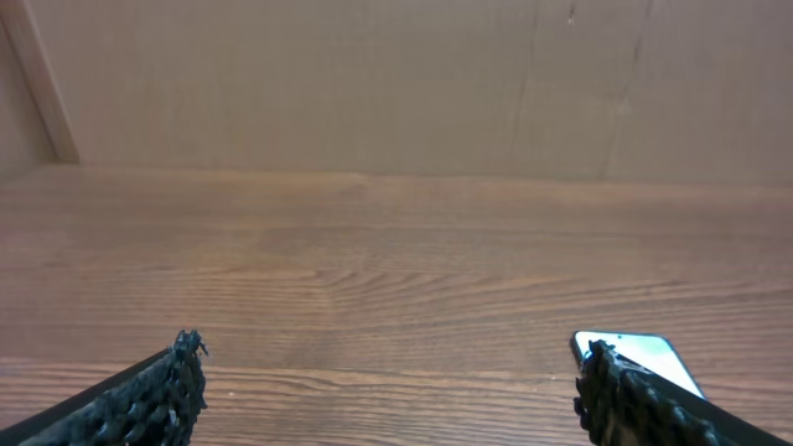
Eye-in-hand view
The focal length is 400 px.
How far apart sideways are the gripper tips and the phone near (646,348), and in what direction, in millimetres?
right: 195 millimetres

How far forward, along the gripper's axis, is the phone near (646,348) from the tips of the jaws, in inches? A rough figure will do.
7 inches

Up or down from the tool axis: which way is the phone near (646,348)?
down

